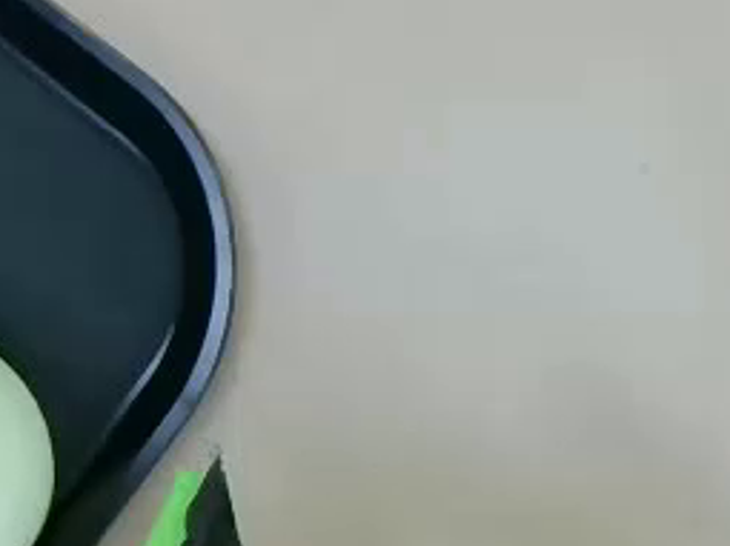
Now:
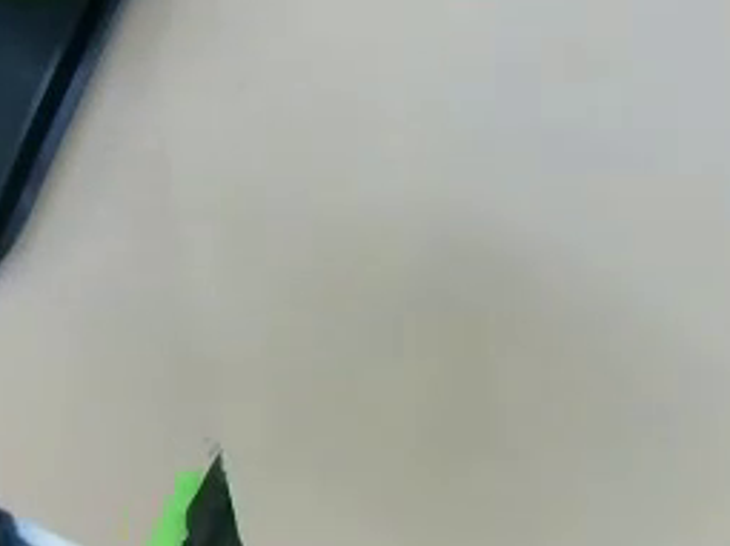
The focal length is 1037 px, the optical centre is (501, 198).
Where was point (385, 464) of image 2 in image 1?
out of view
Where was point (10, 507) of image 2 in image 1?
out of view
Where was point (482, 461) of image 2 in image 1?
out of view
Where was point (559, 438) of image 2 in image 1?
out of view
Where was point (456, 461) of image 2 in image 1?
out of view
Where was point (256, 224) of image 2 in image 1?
out of view
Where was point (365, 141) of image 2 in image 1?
out of view
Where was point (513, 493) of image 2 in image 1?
out of view
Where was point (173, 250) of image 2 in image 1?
out of view
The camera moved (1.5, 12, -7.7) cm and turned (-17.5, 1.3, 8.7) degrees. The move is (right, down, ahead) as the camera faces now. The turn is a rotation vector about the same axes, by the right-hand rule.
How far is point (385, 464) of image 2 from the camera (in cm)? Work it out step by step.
Match in image 1: out of view, so can't triangulate
Depth ≈ 35.4 cm
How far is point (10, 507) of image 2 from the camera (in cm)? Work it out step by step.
Match in image 1: out of view, so can't triangulate
Depth ≈ 33.6 cm
